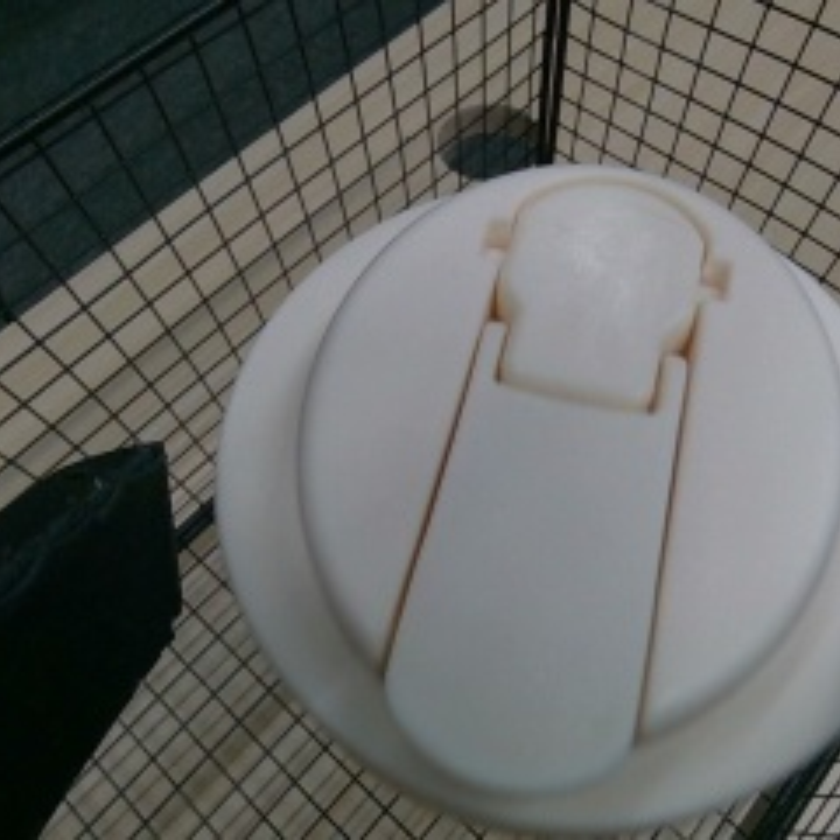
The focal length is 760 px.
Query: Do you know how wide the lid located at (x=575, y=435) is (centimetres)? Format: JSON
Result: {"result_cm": 5.9}
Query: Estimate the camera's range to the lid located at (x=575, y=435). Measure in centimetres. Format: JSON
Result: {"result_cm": 7.5}
